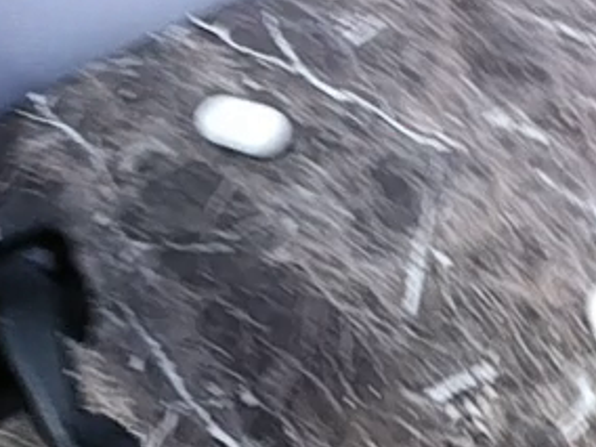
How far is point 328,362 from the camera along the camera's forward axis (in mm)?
389

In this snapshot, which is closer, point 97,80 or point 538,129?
point 538,129

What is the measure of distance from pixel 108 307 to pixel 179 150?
139 millimetres

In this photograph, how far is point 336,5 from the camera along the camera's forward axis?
2.008 feet

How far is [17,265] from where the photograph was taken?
0.736 feet

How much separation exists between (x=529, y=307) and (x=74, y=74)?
431 mm

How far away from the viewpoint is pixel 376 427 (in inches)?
14.21

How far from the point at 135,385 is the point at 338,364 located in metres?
0.115

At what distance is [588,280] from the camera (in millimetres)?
397

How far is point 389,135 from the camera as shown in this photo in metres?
0.496

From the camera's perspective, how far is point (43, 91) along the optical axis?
0.601 meters

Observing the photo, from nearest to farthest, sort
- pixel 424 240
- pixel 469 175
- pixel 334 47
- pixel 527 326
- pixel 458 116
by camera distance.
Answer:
pixel 527 326 < pixel 424 240 < pixel 469 175 < pixel 458 116 < pixel 334 47

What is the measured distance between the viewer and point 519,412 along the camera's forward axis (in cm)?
35.3

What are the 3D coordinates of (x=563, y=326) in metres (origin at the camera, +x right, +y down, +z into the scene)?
(0.149, 0.056, 0.381)

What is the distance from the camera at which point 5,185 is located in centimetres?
52.5

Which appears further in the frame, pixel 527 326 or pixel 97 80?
pixel 97 80

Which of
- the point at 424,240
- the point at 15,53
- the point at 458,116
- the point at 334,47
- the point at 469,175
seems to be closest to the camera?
the point at 424,240

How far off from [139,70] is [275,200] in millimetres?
207

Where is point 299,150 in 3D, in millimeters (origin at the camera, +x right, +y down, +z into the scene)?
(1, -51, 501)

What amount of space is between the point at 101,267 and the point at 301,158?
15.4 centimetres

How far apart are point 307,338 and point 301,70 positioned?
0.241 meters

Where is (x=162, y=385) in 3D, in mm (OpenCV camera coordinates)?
(-74, 91, 393)

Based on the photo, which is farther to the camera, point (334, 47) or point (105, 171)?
point (334, 47)
